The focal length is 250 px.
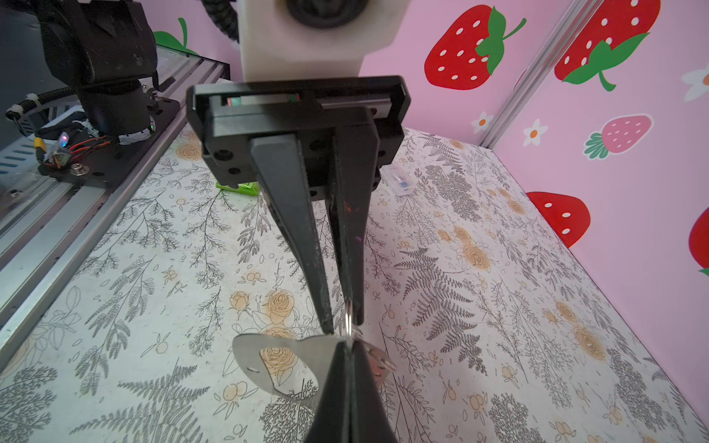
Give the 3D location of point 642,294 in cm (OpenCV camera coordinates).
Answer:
(47.6, 12.1, 40.3)

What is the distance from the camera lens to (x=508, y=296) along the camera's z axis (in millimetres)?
354

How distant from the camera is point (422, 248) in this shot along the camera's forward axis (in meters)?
0.37

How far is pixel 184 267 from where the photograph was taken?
25.3 centimetres

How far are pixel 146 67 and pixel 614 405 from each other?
0.66 m

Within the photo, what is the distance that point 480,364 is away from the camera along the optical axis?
10.79 inches

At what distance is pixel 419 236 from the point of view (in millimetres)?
383

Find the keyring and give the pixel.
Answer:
(249,354)

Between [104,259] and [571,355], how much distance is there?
21.27 inches

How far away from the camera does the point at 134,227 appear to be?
0.26 m

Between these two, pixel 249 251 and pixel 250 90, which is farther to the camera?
pixel 249 251

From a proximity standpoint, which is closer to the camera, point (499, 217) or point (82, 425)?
point (82, 425)

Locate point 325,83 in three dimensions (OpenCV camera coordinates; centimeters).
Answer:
(-1.1, -5.6, 11.3)

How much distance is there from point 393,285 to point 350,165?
233mm

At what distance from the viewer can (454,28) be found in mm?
557

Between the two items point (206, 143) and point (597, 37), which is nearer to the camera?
point (206, 143)

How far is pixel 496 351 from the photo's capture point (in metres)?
0.29

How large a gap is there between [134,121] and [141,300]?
8.88 inches
